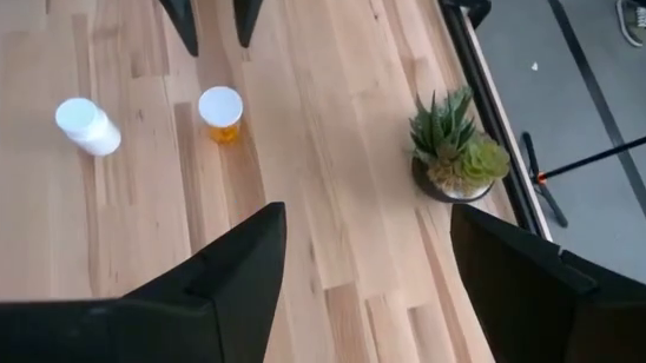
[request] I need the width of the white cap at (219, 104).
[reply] roughly 44 mm
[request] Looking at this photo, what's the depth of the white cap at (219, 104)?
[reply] roughly 404 mm
